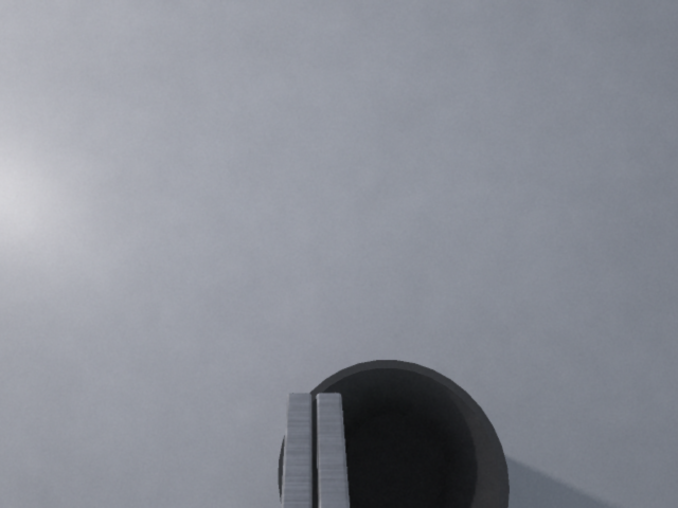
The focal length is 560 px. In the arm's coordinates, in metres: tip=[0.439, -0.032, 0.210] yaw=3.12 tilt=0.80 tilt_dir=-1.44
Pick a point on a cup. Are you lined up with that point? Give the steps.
Cup: pixel (412, 440)
Spot straight below the gripper: (377, 442)
Offset right in the image ≈ 0.018 m
Offset up in the image ≈ 0.001 m
Image right, in the arm's axes = (cos(yaw), sin(yaw)) = (cos(3.12), sin(3.12)) = (-1.000, 0.022)
Image up, in the arm's axes = (-sin(yaw), cos(yaw)) = (-0.022, -1.000)
Move = offset right × image right + offset up × image up = 0.018 × (-1.000, 0.022) + 0.001 × (-0.022, -1.000) = (-0.018, -0.001) m
Goal = tip + move = (0.439, -0.032) + (-0.018, -0.001) = (0.421, -0.033) m
Length of the move = √((-0.018)² + (-0.001)²) = 0.018 m
Lined up (within 0.02 m)? 0.018 < 0.02, so yes
